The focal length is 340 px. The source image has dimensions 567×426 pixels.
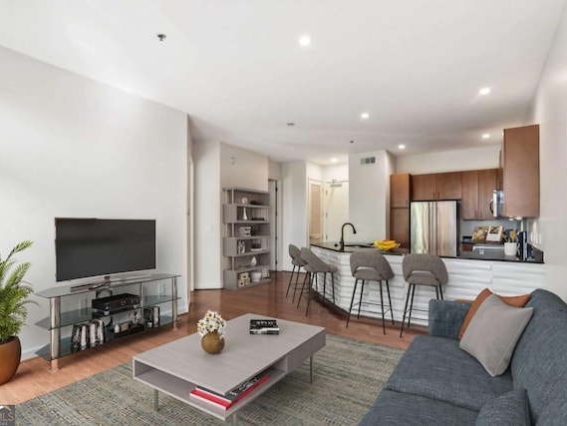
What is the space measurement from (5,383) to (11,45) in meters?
2.86

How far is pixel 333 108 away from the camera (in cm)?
453

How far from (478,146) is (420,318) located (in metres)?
4.30

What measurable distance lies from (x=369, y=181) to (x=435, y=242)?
5.87 feet

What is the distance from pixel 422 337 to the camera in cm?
246

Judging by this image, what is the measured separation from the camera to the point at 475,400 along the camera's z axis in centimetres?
162

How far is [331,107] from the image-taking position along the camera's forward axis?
14.7 feet

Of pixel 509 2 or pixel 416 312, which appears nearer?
pixel 509 2

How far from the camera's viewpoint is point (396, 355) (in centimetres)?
326

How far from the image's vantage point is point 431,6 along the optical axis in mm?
2414

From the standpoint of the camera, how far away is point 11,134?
2955 mm

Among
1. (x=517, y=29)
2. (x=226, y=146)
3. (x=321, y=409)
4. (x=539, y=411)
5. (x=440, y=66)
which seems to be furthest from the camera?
(x=226, y=146)

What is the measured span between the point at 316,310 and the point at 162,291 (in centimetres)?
214

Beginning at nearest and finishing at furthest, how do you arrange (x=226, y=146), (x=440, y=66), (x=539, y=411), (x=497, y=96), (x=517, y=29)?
(x=539, y=411)
(x=517, y=29)
(x=440, y=66)
(x=497, y=96)
(x=226, y=146)

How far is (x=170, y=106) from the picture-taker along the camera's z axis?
4418mm

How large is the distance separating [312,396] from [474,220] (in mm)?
5770

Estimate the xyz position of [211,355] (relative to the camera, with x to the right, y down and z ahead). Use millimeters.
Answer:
(-481, 950, 2217)

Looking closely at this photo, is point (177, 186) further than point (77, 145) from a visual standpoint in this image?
Yes

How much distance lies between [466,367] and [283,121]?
399 cm

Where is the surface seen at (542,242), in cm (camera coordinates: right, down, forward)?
(252, 29, 337)

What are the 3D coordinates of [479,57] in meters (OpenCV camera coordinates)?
(1.81, -1.44, 3.17)

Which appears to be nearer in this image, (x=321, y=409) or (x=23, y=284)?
(x=321, y=409)

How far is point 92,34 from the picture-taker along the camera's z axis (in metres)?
2.68
